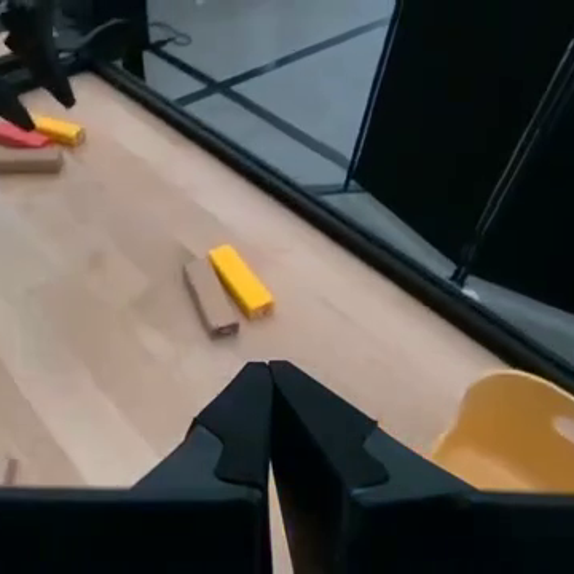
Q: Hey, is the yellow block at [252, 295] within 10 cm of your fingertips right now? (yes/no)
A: no
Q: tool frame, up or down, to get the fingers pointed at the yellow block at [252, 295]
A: down
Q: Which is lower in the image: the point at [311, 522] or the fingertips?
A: the point at [311, 522]
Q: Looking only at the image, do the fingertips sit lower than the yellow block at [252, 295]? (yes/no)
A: yes
